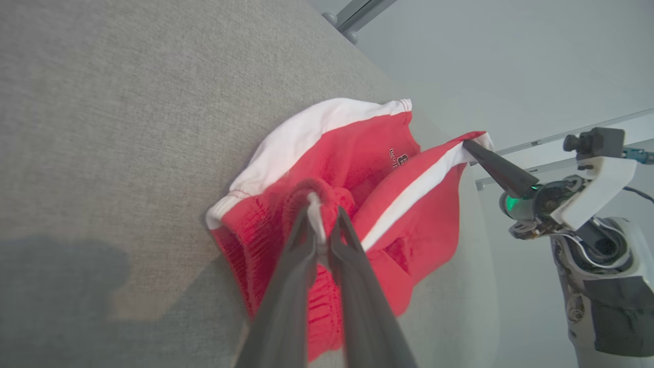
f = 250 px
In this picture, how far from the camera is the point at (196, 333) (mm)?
around 111 millimeters
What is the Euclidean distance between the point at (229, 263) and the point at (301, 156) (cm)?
around 8 centimeters
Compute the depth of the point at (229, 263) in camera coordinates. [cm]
around 12 centimeters
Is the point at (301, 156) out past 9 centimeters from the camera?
yes
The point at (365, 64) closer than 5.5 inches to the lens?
no
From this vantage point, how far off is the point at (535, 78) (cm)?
around 72 centimeters
